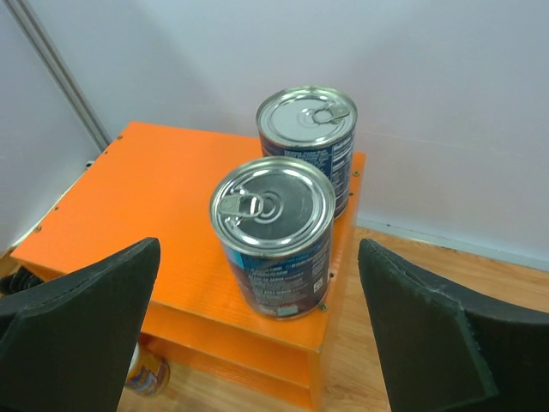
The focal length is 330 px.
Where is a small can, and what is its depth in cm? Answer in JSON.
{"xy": [273, 206], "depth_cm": 22.9}
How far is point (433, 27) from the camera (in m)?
0.439
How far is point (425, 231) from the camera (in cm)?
73.1
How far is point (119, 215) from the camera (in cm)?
38.3
